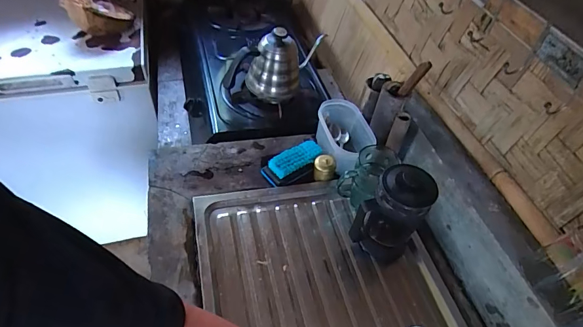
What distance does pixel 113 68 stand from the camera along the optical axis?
990 mm

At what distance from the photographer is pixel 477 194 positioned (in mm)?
637

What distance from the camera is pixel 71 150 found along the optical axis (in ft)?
3.66

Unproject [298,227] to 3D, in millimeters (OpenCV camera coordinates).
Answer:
(13, 118, 684)

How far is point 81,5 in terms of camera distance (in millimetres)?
1013

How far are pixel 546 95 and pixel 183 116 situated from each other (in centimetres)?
83.6

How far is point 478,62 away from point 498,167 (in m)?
0.20

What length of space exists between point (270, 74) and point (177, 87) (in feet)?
1.19

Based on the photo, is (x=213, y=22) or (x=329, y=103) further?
(x=213, y=22)

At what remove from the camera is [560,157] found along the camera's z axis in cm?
55.5

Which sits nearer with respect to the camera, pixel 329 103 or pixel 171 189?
pixel 171 189

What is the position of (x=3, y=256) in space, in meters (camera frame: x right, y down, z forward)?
(-0.164, 0.053, 0.210)

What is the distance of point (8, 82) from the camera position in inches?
37.23

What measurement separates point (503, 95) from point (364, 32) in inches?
19.80

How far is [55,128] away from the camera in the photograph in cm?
106.8

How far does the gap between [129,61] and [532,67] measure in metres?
0.94

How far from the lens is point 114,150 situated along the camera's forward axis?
1157 mm

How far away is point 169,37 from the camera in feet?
4.28

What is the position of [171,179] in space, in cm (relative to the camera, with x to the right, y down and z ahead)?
(-24.1, 3.2, 74.0)

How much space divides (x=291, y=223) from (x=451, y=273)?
30.2 cm

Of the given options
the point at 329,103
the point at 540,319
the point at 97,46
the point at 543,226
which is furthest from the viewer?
the point at 97,46

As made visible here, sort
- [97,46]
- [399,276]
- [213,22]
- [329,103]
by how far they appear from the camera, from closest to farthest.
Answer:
[399,276] < [329,103] < [97,46] < [213,22]

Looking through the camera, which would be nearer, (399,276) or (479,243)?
(479,243)
